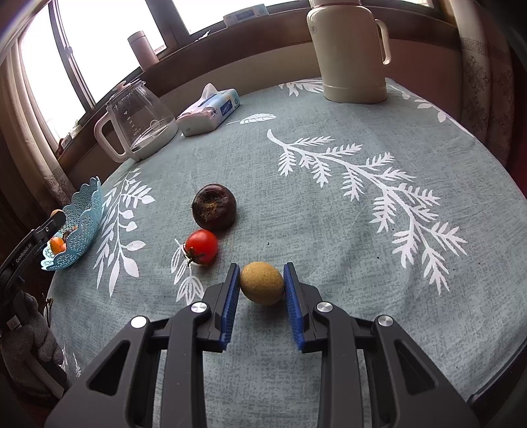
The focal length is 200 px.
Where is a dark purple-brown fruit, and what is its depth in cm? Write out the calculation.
Pixel: (214, 202)
Edge pixels: (191, 207), (236, 207)
Apparent size = 236 - 191 = 45 px
Actual size ~ 4.1 cm
Depth = focal length * actual size / apparent size = 200 * 4.1 / 45 = 18.2 cm
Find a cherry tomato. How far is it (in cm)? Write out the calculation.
Pixel: (200, 247)
Edge pixels: (200, 229), (200, 264)
Apparent size = 264 - 229 = 35 px
Actual size ~ 2.7 cm
Depth = focal length * actual size / apparent size = 200 * 2.7 / 35 = 15.4 cm
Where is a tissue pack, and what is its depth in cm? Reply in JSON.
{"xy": [204, 116], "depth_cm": 34.1}
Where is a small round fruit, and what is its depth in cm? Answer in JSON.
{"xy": [262, 282], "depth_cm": 10.9}
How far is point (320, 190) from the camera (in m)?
0.171
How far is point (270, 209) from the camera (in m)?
0.176
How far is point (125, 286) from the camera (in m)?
0.173
